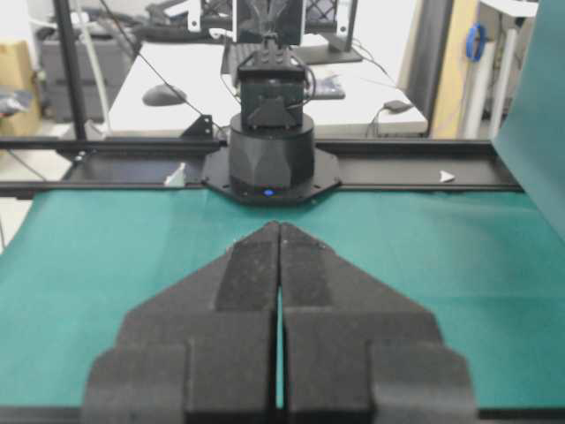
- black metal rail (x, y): (424, 172)
